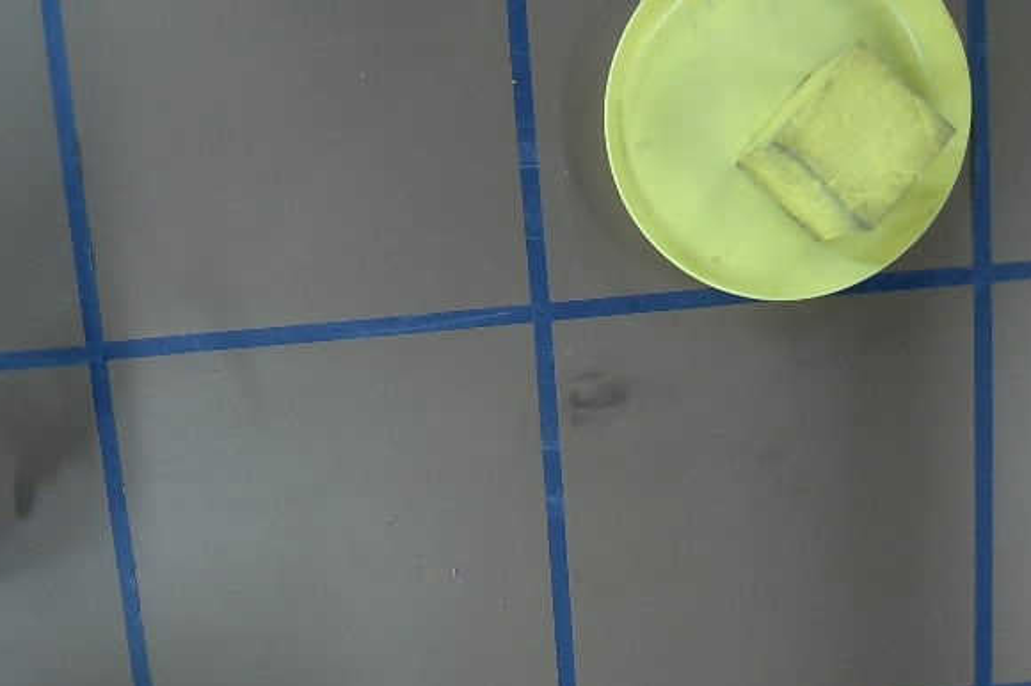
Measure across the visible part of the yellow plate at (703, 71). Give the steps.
Actual size ≈ 17.7 cm
Edges: (608, 150), (964, 150)
Apparent size = 964 − 608 = 356 px
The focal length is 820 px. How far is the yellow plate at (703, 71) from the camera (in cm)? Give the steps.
Distance = focal length × actual size ÷ apparent size = 820 × 17.7 ÷ 356 = 40.8 cm
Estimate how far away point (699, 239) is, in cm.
43.0
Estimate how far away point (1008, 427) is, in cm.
44.8
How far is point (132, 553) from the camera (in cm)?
45.9
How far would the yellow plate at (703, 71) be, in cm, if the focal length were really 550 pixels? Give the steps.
Distance = focal length × actual size ÷ apparent size = 550 × 17.7 ÷ 356 = 27.3 cm
